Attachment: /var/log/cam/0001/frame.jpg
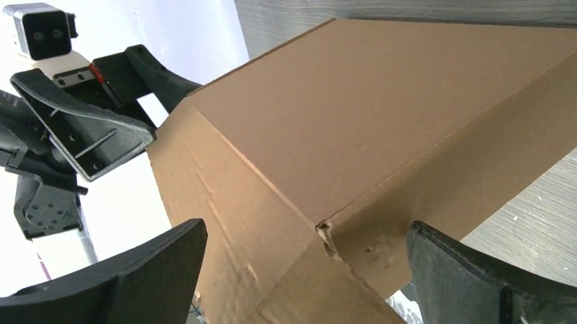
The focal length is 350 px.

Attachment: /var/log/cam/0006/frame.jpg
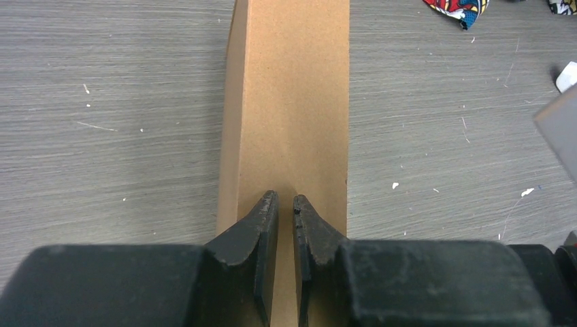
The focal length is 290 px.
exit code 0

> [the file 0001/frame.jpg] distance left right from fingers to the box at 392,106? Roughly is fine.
4 cm right
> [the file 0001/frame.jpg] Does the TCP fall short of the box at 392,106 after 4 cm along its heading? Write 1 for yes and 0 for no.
1
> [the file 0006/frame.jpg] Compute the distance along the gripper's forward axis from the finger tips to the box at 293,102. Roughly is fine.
5 cm
